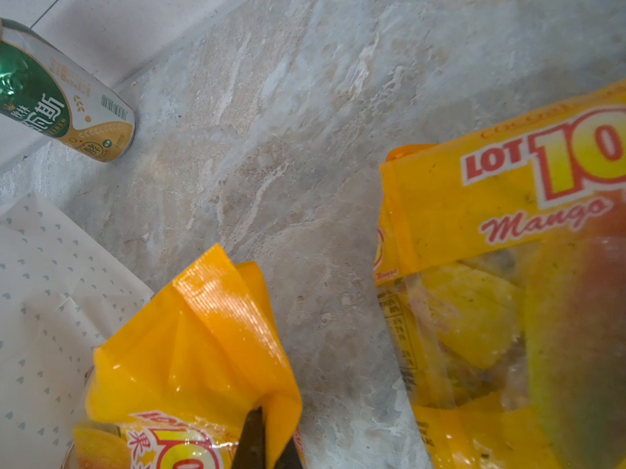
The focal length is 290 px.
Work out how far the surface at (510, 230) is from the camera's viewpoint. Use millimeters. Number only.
115
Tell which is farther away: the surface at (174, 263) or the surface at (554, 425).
surface at (174, 263)
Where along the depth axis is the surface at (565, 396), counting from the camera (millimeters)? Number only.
103
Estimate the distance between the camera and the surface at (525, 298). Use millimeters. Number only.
109
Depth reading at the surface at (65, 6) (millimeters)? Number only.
257
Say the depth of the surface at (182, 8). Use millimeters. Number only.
288
